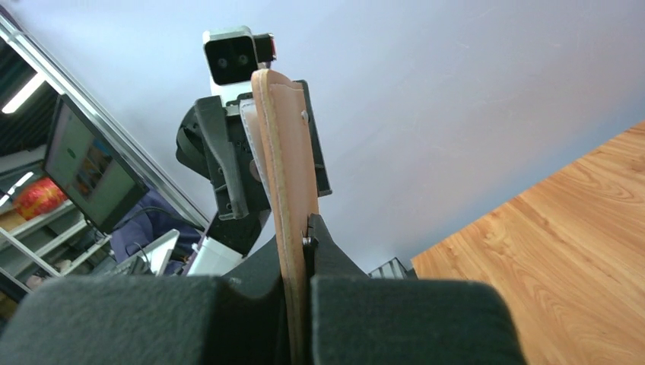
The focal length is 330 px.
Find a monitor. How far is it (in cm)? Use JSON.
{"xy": [86, 167], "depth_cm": 61.6}
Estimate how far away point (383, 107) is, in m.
0.67
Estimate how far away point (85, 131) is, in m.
0.55
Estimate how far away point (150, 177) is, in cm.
69.9
